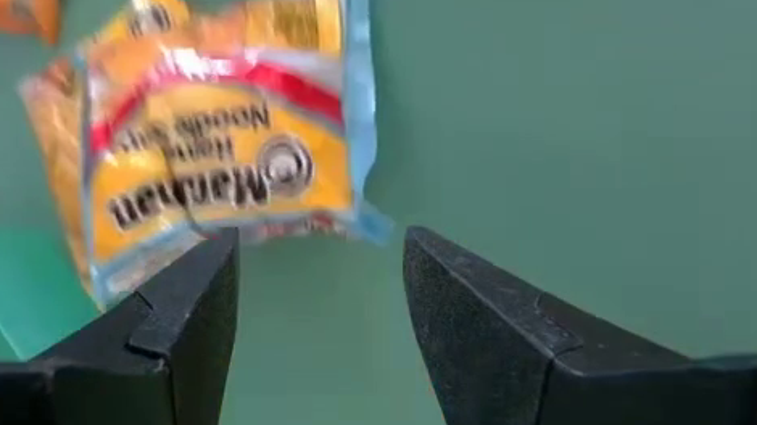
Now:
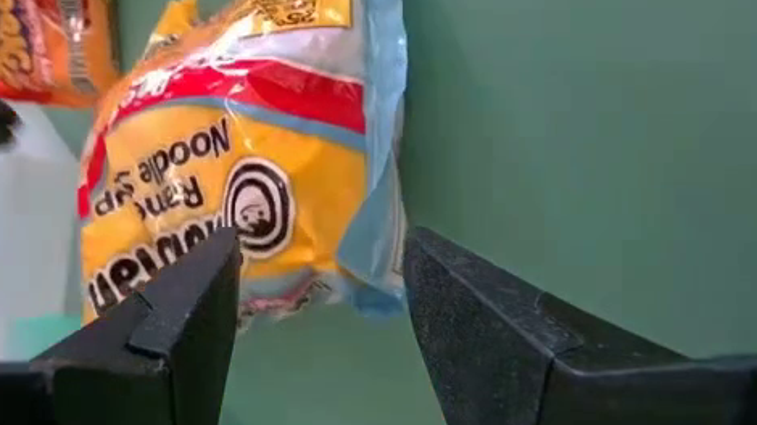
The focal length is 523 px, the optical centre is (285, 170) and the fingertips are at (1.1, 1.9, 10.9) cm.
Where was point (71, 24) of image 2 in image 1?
out of view
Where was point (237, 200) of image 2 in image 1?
[270, 159]
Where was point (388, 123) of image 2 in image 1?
[369, 126]
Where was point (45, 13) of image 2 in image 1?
out of view
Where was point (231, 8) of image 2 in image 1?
[242, 13]
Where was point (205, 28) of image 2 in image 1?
[215, 20]
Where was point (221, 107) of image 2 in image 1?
[260, 95]
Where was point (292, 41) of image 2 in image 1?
[302, 57]
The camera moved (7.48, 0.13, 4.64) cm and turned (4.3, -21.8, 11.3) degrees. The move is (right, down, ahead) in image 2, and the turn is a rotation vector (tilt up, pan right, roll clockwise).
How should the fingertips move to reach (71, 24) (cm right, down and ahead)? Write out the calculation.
Match in image 1: out of view, so can't triangulate
Depth by eye ≈ 29.4 cm
Right of the camera = (x - centre x) * depth / focal length = (71 - 285) * 29.4 / 523 = -12.0 cm
Down from the camera = (y - centre y) * depth / focal length = (24 - 170) * 29.4 / 523 = -8.2 cm
Offset = (right, down, depth) - fingertips = (-12.0, -8.2, 29.4) - (1.1, 1.9, 10.9) = (-13.1, -10.1, 18.5) cm
Is that point where the fingertips would close? no
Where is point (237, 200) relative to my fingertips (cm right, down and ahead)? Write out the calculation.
Match in image 1: (270, 159)
Lens distortion: small
With the camera's turn undone = (270, 159) rotated by (-4.3, 21.8, -11.3) degrees = (478, 182)
Parallax in x = 478 - 237 = 241 px
Pixels from centre = 478 - 285 = 193 px
Depth = (focal length * move right - pixels from centre * move ahead) / parallax = (523 * 7.48 - 193 * 4.64) / 241 = (3912.04 - 895.52) / 241 = 3016.52 / 241 = 12.5 cm
Right of the camera = (x - centre x) * depth / focal length = (237 - 285) * 12.5 / 523 = -1.1 cm
Down from the camera = (y - centre y) * depth / focal length = (200 - 170) * 12.5 / 523 = 0.7 cm
Offset = (right, down, depth) - fingertips = (-1.1, 0.7, 12.5) - (1.1, 1.9, 10.9) = (-2.2, -1.2, 1.6) cm
Is that point where the fingertips would close? no
